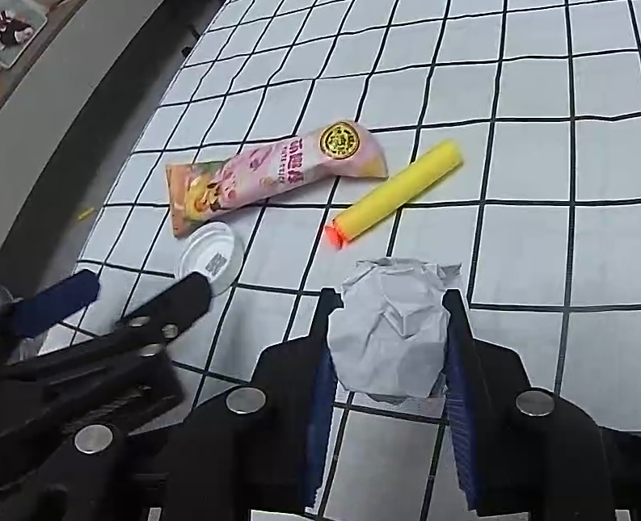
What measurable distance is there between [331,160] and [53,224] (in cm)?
133.1

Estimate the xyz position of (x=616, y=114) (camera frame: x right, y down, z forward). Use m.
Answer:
(0.134, -0.064, 0.190)

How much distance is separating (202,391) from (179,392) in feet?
0.273

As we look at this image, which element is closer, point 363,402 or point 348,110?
point 363,402

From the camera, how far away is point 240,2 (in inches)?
16.53

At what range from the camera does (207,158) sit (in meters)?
0.313

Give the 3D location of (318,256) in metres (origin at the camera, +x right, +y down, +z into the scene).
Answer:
(-0.001, -0.002, 0.234)

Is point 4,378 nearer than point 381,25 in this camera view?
Yes

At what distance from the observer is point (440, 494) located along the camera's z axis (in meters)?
0.158

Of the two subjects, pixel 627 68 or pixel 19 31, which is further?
pixel 19 31

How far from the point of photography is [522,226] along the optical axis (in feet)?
0.627

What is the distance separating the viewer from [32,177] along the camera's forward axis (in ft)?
3.472

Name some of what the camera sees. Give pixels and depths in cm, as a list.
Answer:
- wrapper (277,181): 24.4 cm
- crumpled white paper ball (390,338): 10.7 cm

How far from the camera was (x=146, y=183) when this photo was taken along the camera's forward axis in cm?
33.3

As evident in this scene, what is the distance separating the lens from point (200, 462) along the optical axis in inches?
2.75

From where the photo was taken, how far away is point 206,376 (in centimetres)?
23.1

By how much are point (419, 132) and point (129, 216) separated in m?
0.203

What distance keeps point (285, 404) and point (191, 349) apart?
16.9cm
